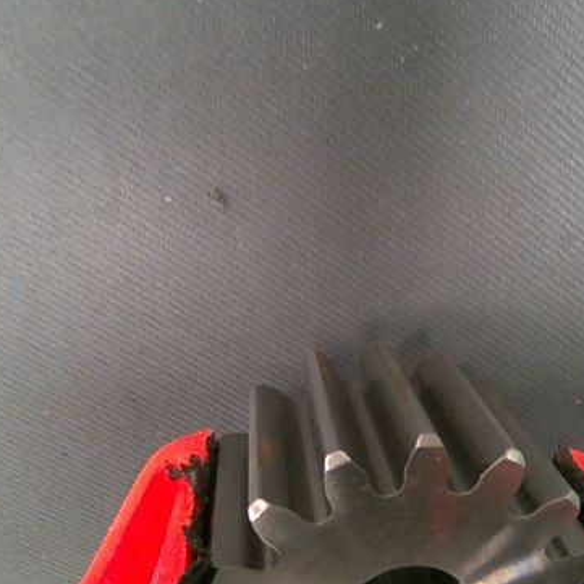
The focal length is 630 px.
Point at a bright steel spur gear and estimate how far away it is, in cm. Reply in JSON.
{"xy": [402, 541], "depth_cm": 7.1}
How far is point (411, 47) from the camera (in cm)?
9.3
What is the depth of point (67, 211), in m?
0.097
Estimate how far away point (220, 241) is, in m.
0.101
